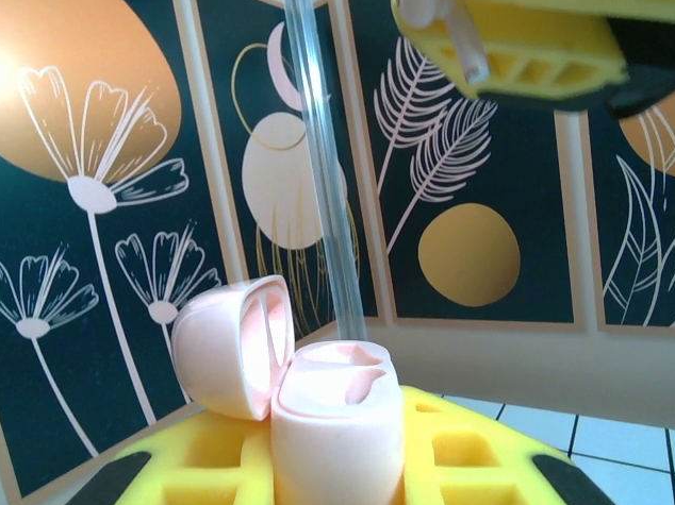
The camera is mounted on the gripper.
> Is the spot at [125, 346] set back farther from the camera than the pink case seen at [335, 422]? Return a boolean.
true
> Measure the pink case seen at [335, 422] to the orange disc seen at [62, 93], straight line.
about 559 millimetres
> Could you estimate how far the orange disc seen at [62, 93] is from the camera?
about 472 millimetres
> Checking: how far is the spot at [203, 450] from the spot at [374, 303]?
about 795 millimetres
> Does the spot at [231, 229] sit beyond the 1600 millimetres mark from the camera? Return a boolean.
false
